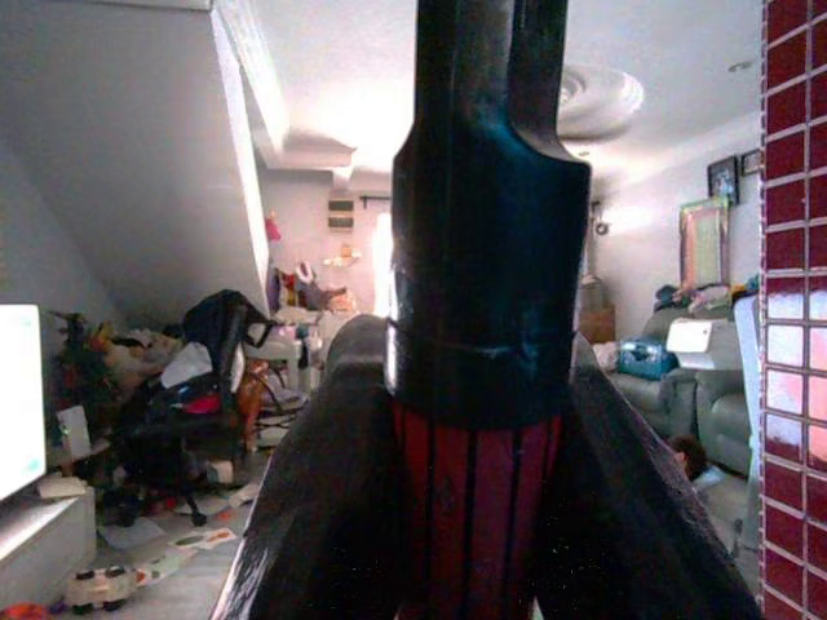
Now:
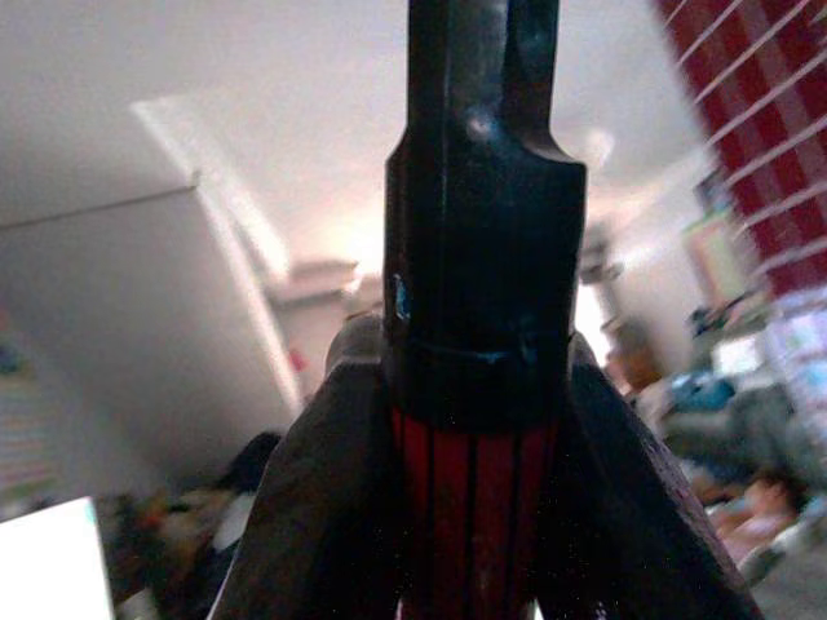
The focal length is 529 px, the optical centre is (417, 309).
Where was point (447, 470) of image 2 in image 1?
on the gripper
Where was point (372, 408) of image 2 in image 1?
on the gripper
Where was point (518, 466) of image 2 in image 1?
on the gripper
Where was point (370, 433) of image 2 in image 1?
on the gripper
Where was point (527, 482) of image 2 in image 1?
on the gripper
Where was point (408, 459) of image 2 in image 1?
on the gripper
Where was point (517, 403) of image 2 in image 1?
on the gripper
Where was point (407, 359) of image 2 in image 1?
on the gripper
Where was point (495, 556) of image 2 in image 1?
on the gripper
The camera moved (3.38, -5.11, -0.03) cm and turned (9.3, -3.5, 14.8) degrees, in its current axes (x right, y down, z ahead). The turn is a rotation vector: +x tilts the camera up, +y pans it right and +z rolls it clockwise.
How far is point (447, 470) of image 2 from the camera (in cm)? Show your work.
In image 1: it moves with the camera, so can't triangulate
Estimated depth ≈ 6.1 cm
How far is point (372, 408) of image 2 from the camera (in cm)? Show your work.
In image 1: it moves with the camera, so can't triangulate
Estimated depth ≈ 6.3 cm
